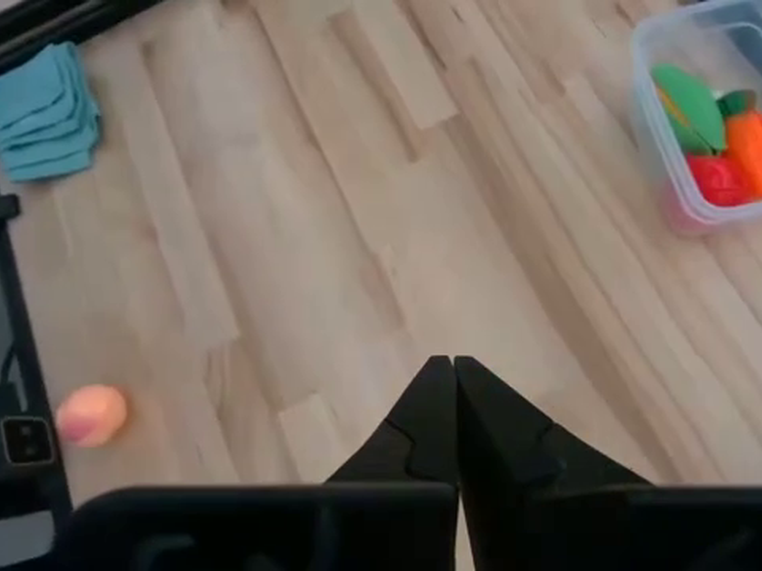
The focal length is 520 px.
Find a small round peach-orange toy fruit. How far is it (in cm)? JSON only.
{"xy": [91, 413], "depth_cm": 42.9}
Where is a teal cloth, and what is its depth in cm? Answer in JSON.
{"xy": [42, 135], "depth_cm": 54.3}
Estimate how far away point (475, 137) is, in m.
0.490
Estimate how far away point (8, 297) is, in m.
0.517
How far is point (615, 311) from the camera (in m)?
0.430
